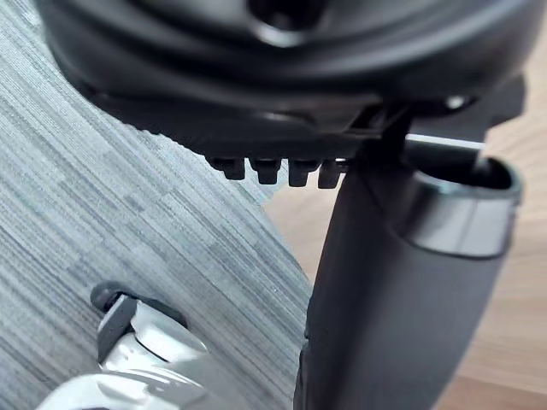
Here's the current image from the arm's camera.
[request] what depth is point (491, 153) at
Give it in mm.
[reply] Approx. 231 mm
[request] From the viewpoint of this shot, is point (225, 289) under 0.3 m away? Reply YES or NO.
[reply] NO
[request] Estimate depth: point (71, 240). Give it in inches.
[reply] Approx. 19.4 in
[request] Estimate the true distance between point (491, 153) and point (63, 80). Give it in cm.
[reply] Approx. 78.1 cm
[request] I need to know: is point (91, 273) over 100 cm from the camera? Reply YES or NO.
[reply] NO
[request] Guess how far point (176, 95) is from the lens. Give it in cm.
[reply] Approx. 4.6 cm
